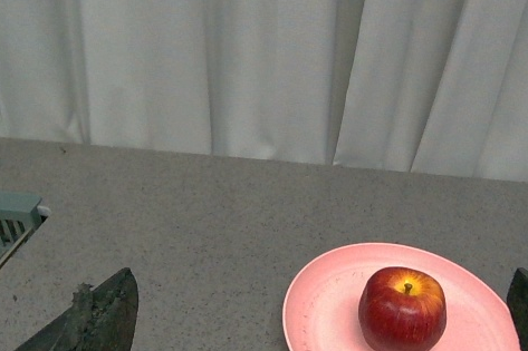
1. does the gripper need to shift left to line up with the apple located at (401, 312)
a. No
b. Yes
a
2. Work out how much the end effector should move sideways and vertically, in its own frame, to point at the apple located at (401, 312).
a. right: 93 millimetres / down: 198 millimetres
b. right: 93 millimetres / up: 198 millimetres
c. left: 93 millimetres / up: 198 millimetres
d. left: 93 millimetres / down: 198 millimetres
a
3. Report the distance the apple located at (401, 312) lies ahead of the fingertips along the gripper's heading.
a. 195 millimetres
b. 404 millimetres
a
